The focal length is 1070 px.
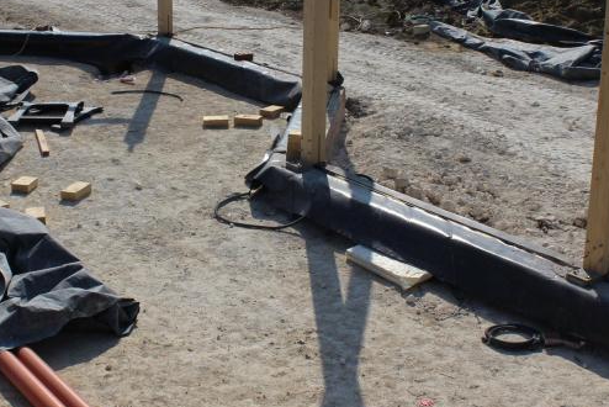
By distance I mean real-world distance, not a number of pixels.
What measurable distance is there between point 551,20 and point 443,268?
7028mm

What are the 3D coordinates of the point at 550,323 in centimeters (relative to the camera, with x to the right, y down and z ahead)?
(114, 56, 513)

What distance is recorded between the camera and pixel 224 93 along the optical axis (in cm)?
918

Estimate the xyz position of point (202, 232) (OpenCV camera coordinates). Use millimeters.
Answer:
(-588, 167, 6199)

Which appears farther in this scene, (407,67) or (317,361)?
(407,67)

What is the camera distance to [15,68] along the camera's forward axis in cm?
913

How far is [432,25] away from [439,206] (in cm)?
592

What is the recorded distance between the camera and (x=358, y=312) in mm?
5286

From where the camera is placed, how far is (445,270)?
18.3ft

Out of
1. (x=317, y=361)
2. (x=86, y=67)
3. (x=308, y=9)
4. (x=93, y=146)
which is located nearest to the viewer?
(x=317, y=361)

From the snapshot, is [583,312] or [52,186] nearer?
[583,312]

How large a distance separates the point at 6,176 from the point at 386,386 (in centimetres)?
356

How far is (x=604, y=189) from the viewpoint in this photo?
16.1ft

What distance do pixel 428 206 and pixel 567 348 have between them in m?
1.30

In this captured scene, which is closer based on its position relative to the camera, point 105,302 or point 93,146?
point 105,302

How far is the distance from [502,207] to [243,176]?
1684 mm

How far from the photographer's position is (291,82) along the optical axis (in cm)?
873

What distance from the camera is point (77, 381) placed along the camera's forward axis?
461cm

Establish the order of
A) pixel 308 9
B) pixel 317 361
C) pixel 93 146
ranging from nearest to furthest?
pixel 317 361 → pixel 308 9 → pixel 93 146

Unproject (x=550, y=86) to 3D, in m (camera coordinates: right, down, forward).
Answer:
(2.21, -1.05, 9.73)

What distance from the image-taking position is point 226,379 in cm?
466

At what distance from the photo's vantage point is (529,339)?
4.99 metres

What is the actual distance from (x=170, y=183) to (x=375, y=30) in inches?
223
